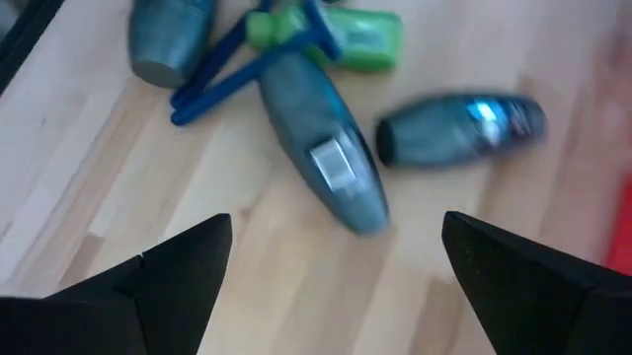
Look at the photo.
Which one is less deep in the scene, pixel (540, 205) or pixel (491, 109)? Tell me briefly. In the depth comparison of pixel (540, 205) and pixel (491, 109), the closer one is pixel (491, 109).
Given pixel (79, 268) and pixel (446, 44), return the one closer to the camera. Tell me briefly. From the camera's viewpoint, the closer of pixel (79, 268) and pixel (446, 44) is pixel (79, 268).
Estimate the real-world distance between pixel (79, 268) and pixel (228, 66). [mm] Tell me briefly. The real-world distance between pixel (79, 268) and pixel (228, 66) is approximately 159 mm.
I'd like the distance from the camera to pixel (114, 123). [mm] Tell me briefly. Pixel (114, 123) is at a depth of 210 mm.
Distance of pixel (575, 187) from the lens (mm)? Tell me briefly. Looking through the camera, pixel (575, 187) is about 212 mm away.
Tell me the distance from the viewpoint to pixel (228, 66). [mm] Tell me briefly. The z-distance from the camera to pixel (228, 66) is 218 mm.
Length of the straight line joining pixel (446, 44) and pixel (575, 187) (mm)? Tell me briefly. In the real scene, pixel (446, 44) and pixel (575, 187) are separated by 130 mm, point to point.
